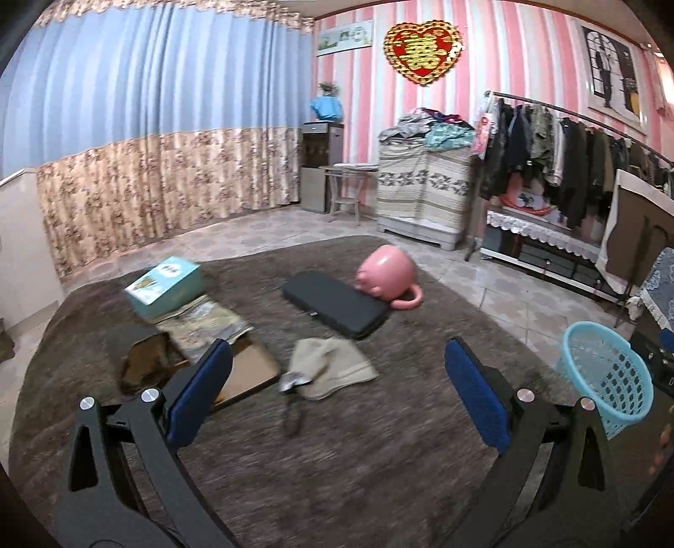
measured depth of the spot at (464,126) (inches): 67.1
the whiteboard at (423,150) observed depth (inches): whiteboard not visible
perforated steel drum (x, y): not visible
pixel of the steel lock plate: not visible
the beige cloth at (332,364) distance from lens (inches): 10.0
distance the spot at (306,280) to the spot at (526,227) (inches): 74.2
